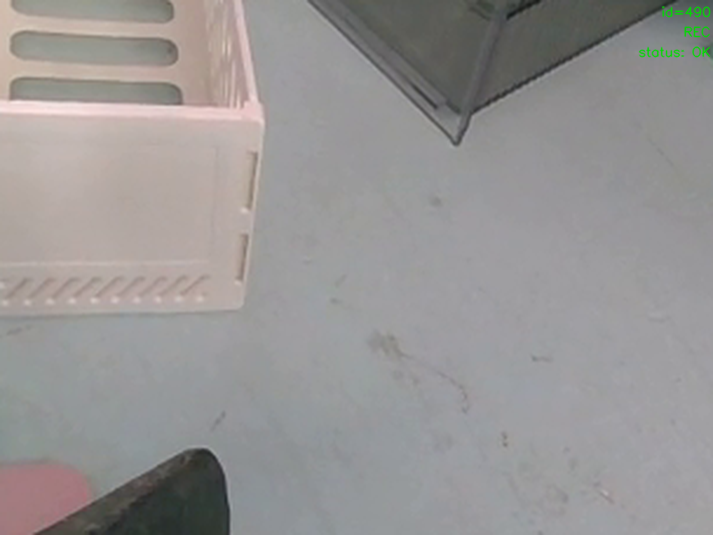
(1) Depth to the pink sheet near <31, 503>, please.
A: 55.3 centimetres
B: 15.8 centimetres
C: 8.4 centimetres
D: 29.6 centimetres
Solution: D
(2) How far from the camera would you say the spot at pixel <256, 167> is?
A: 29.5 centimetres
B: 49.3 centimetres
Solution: A
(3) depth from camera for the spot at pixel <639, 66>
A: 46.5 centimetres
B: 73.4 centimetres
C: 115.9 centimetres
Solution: A
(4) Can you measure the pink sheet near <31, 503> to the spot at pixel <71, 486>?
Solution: 1.1 centimetres
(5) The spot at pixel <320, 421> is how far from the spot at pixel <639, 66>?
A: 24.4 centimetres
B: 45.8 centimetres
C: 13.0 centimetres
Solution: A
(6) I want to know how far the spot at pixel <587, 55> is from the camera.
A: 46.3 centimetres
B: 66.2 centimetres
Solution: A
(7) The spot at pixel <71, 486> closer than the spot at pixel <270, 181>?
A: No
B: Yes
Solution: B
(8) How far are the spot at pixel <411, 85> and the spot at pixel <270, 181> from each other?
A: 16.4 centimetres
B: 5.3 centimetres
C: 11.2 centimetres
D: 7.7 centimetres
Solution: D
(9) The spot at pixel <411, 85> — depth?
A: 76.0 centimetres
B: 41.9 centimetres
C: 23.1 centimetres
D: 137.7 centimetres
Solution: B
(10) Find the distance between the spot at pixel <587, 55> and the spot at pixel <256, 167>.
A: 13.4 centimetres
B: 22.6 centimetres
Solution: B
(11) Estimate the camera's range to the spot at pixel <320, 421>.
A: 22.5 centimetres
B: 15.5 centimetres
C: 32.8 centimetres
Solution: C
